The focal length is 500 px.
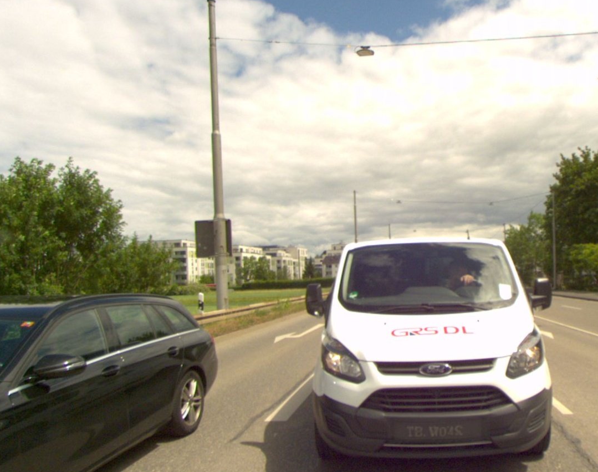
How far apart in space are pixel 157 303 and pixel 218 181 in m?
5.67

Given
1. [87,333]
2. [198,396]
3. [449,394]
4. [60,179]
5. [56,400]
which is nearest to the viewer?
[449,394]

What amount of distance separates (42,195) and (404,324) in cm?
714

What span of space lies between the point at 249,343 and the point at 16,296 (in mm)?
6030

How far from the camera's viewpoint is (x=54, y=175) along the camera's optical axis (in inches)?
372

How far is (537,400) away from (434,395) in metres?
0.78

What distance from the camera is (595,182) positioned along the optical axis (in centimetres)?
4318

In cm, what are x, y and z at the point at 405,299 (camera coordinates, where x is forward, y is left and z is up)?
(542, -122, -70)

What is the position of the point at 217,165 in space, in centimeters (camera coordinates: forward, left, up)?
(1747, 233, 218)

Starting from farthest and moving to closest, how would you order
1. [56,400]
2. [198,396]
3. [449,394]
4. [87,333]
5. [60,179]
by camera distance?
[60,179] > [198,396] > [87,333] > [56,400] > [449,394]

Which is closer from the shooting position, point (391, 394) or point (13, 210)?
point (391, 394)

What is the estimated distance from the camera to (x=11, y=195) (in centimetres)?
879

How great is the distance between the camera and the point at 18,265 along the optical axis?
9.22 meters

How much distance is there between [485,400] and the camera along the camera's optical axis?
10.3ft

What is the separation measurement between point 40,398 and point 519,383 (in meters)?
3.09

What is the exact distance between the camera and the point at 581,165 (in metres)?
44.4

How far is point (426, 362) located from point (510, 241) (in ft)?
223

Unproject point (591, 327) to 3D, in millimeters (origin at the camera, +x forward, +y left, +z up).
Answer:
(13993, -9146, -2804)

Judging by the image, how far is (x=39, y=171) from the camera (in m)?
9.34

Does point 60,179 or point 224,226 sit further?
point 224,226

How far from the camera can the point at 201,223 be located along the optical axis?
705 inches

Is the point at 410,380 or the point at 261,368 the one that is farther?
the point at 261,368

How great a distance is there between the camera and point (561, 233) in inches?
1885
